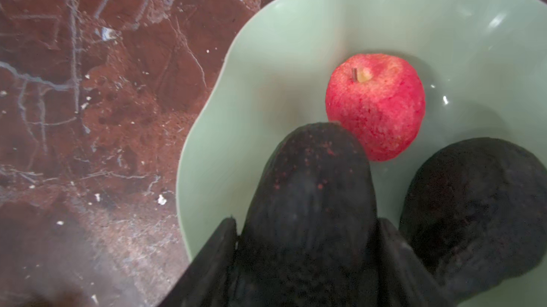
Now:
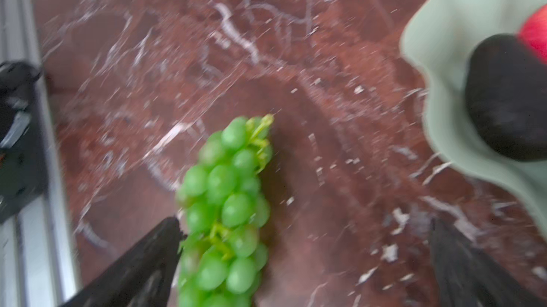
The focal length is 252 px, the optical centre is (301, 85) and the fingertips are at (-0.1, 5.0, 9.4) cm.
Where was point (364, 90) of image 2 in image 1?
[170, 199]
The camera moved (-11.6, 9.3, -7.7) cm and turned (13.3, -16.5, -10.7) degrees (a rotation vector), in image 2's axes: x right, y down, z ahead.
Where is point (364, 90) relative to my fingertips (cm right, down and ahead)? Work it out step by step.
Match in image 1: (170, 199)
Lens distortion: small
Corrected for the turn = (170, 199) rotated by (-13.3, 16.5, 10.7) degrees = (218, 238)
Shift in y = 238 - 90 = 148 px
Pixels from centre = 238 - 85 = 153 px
Depth = (focal length * move down - pixels from centre * move ahead) / shift = (252 * 9.3 - 153 * (-7.7)) / 148 = (2343.6 - (-1178.1)) / 148 = 3521.7 / 148 = 23.8 cm
Right of the camera = (x - centre x) * depth / focal length = (364 - 301) * 23.8 / 252 = 6.0 cm
Down from the camera = (y - centre y) * depth / focal length = (90 - 85) * 23.8 / 252 = 0.5 cm
Offset = (right, down, depth) - fingertips = (6.0, 0.5, 23.8) - (-0.1, 5.0, 9.4) = (6.1, -4.5, 14.4) cm
Between the fingers? no
